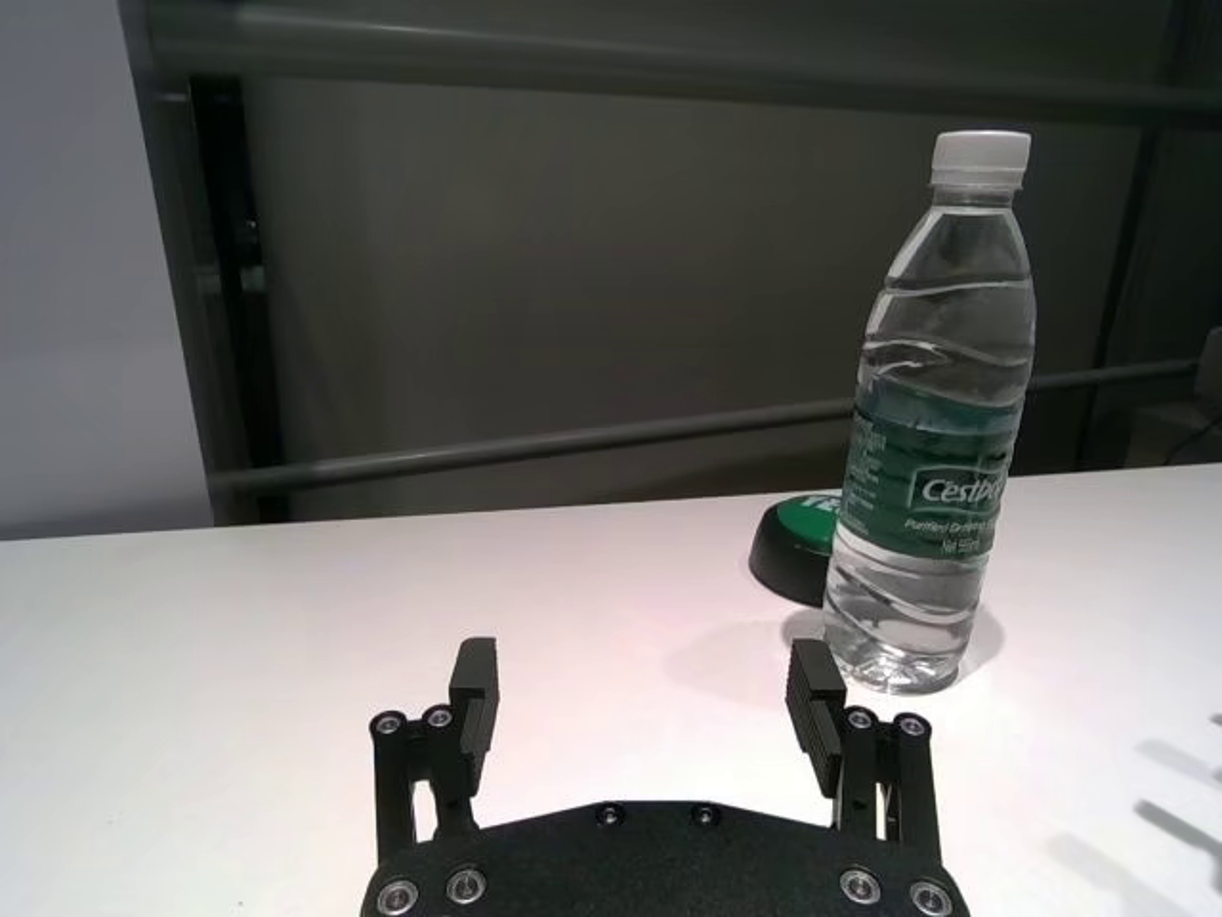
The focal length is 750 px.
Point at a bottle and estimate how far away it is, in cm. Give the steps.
Pixel: (944, 371)
Endpoints: (880, 688), (992, 132)
Apparent size = sqrt((992 - 880)^2 + (688 - 132)^2) = 567 px
Physical size: about 21.6 cm
Depth = focal length * physical size / apparent size = 750 * 21.6 / 567 = 28.6 cm
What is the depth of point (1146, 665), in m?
0.33
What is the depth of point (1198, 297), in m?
1.31
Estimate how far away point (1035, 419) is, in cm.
128.9
